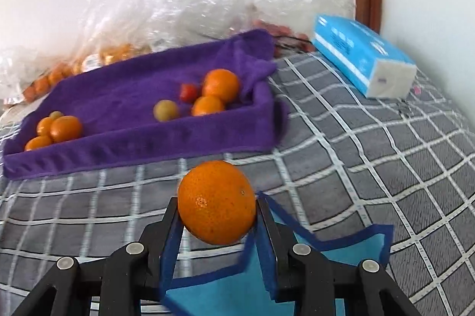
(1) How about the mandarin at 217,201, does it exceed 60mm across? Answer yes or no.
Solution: No.
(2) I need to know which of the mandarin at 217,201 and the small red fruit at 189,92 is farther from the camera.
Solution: small red fruit
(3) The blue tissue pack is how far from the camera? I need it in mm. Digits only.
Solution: 210
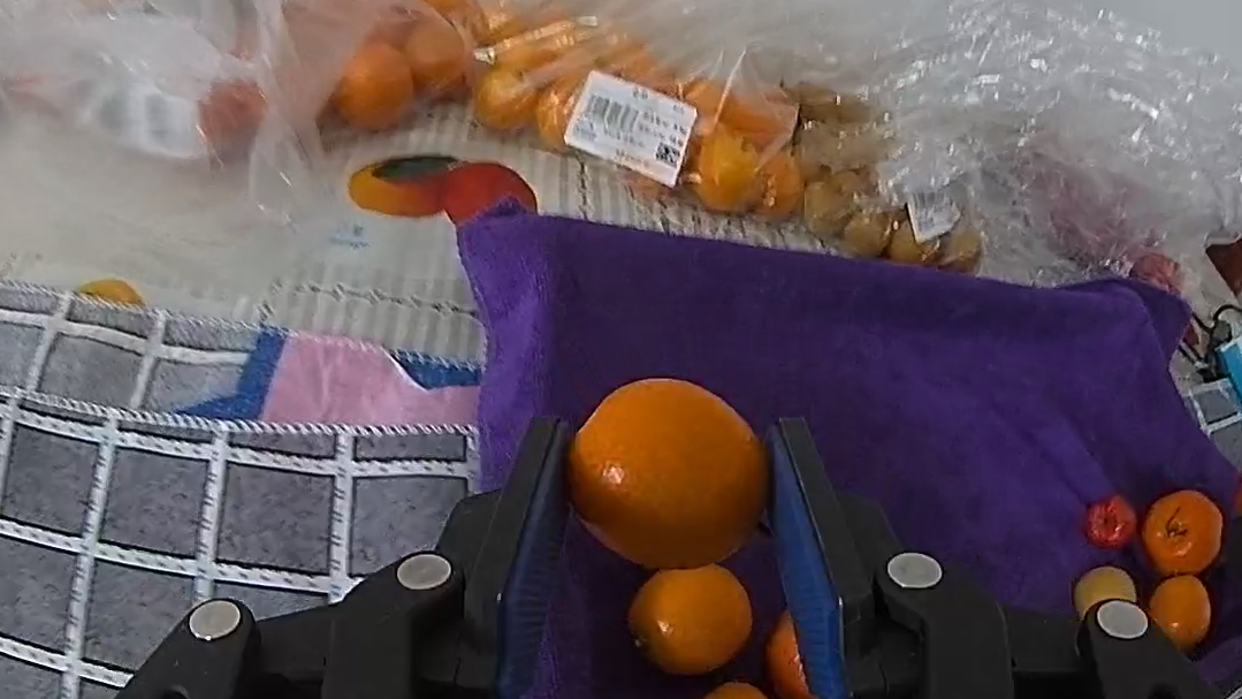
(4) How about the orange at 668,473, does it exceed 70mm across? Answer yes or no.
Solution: No.
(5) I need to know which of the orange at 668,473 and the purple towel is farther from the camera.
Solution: purple towel
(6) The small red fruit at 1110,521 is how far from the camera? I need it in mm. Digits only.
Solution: 248
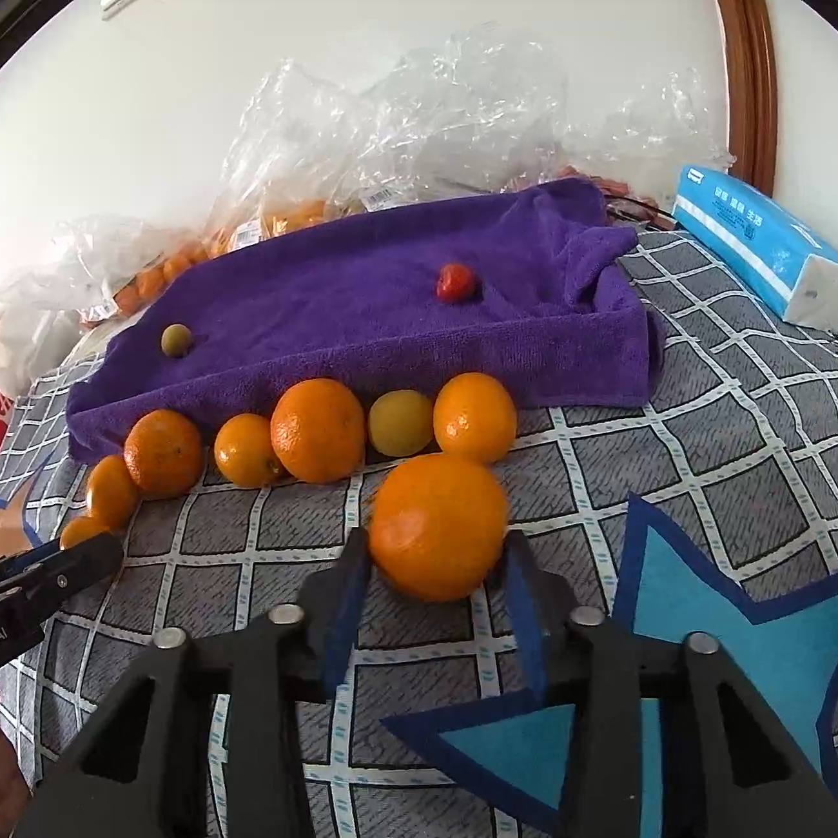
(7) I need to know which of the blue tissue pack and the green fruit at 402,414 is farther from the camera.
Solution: blue tissue pack
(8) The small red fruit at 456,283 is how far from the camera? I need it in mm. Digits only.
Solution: 211
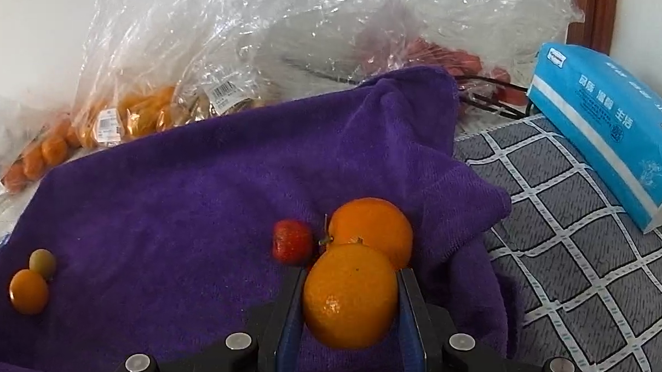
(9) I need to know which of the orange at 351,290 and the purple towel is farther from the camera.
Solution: purple towel
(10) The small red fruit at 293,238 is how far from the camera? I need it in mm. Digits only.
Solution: 166
